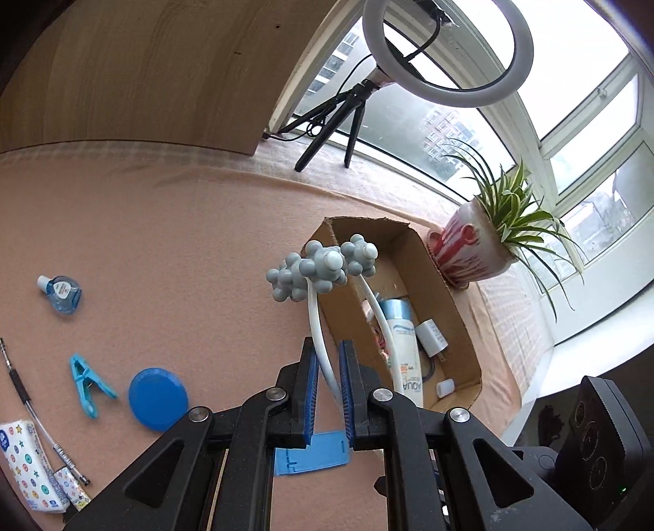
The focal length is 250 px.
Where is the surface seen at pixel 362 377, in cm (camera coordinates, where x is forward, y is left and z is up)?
(8.9, -1.3, -3.8)

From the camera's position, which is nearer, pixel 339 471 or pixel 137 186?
pixel 339 471

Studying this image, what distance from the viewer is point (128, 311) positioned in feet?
0.536

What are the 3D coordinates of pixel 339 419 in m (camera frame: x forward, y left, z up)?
(0.219, -0.011, -0.139)

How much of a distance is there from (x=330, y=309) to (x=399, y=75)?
35.1cm

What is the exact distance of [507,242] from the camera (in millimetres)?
376

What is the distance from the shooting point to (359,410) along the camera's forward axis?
0.074 meters

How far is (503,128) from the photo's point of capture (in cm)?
50.7

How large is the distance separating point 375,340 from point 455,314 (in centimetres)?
17.1

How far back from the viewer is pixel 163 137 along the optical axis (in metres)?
0.259

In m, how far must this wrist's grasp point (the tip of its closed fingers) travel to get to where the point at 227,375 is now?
0.113

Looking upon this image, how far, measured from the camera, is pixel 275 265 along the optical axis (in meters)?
0.272

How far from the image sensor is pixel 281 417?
7.1 cm

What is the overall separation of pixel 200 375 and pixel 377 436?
0.550 ft

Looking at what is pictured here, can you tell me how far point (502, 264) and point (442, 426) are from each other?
43.3 cm

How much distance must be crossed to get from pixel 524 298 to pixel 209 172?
3.993 ft

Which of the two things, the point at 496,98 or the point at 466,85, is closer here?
the point at 496,98

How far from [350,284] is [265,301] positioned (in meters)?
0.086

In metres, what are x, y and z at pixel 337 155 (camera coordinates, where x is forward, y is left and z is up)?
(0.495, -0.019, 0.265)

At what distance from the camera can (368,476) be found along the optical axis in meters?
0.197

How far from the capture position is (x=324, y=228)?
25.2 centimetres

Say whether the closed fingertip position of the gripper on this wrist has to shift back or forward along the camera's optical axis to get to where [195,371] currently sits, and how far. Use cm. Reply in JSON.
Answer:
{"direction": "forward", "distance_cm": 4.5}

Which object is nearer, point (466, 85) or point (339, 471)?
point (339, 471)

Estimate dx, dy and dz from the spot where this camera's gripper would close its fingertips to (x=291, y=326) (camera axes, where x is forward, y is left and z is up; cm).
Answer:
(11.5, 3.7, -1.3)

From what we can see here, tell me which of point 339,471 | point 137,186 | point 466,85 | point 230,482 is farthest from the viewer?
point 466,85

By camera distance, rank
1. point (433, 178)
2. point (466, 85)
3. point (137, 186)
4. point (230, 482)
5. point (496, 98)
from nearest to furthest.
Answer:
point (230, 482) < point (137, 186) < point (496, 98) < point (466, 85) < point (433, 178)

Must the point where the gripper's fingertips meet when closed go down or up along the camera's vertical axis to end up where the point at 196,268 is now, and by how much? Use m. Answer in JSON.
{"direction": "up", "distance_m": 0.044}
